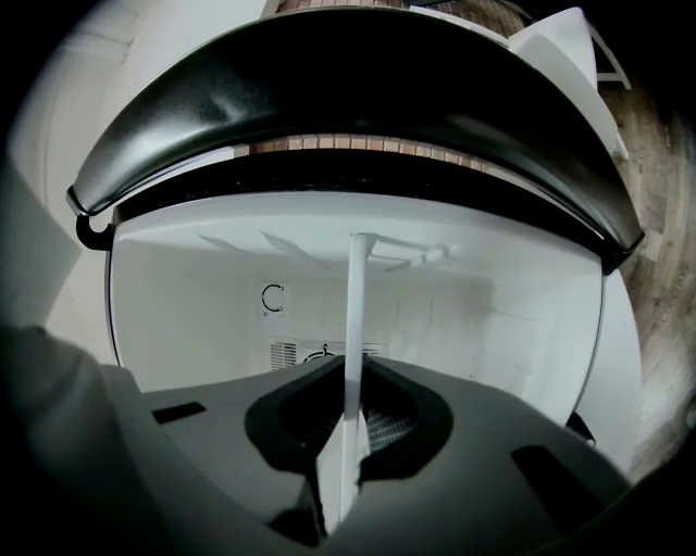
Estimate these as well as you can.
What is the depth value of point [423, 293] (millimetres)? 248 mm
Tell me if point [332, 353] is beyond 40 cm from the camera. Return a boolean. False
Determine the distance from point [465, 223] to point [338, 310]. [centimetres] 21.2 cm
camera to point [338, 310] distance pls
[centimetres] 24.8 cm
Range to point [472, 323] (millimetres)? 234 mm
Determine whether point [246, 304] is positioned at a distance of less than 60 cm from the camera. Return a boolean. True
